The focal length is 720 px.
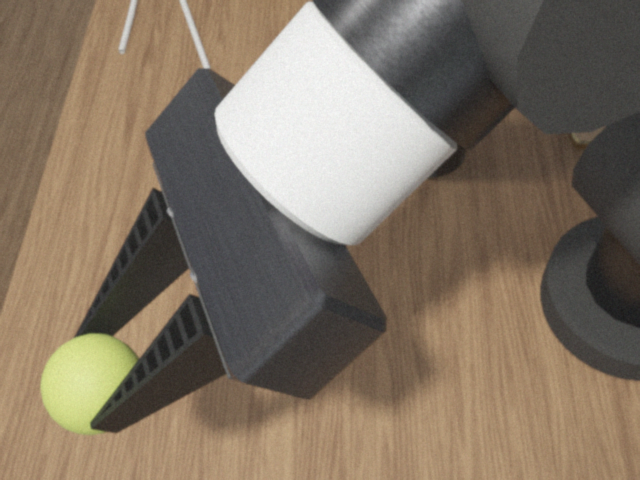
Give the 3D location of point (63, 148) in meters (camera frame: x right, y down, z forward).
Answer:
(-0.239, -0.085, 0.672)

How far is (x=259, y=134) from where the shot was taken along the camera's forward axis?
8.62 inches

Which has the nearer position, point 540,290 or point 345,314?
point 345,314

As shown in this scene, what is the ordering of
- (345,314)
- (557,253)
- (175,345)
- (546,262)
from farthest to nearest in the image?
(546,262) > (557,253) > (175,345) > (345,314)

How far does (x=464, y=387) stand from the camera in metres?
0.528

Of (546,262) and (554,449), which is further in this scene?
(546,262)

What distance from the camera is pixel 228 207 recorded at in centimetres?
23.8

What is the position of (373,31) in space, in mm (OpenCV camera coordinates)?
(15, -58, 200)

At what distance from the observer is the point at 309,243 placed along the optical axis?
0.730ft

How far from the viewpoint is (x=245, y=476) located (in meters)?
0.501

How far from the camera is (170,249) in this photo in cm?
28.3

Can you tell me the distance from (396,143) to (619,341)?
35.9 centimetres

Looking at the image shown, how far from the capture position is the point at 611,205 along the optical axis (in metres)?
0.437

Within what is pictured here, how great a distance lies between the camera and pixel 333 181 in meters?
0.218

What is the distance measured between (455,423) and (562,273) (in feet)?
0.447

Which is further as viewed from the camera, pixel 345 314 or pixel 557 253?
pixel 557 253

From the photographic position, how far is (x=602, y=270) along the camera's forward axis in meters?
0.499

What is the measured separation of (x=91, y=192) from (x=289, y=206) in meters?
0.465

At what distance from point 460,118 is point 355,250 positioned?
387mm

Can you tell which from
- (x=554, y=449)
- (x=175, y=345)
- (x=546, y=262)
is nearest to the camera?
(x=175, y=345)

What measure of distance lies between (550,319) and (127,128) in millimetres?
416

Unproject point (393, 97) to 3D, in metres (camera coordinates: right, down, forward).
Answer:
(0.021, -0.041, 0.207)

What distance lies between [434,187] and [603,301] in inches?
7.00
